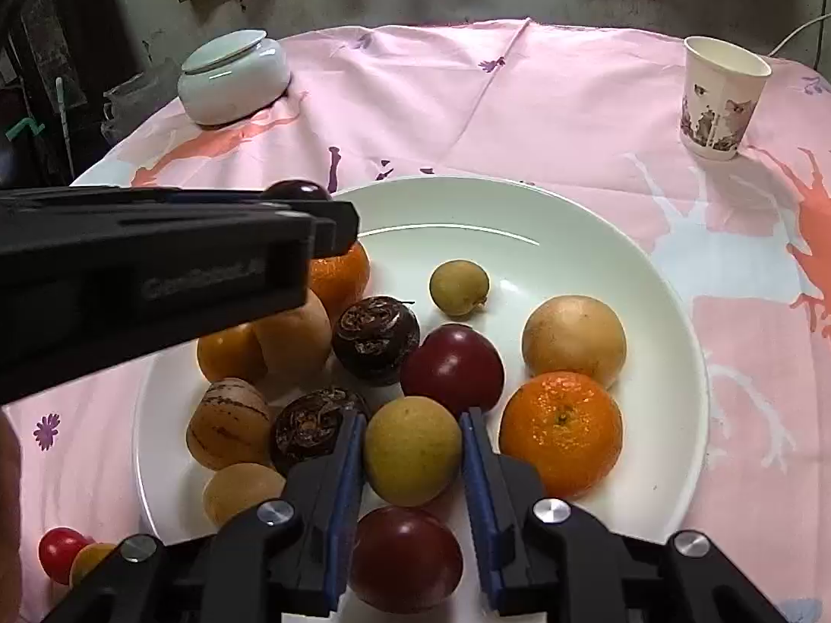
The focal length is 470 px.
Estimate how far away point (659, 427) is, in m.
0.16
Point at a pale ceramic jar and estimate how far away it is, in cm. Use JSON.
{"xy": [237, 74], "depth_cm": 44.0}
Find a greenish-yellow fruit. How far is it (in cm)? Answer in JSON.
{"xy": [414, 445], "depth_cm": 10.8}
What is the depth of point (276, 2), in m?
1.03
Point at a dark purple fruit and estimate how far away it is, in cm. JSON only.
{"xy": [376, 332], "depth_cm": 20.7}
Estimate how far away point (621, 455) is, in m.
0.17
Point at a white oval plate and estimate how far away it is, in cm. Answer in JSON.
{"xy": [541, 246], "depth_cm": 24.0}
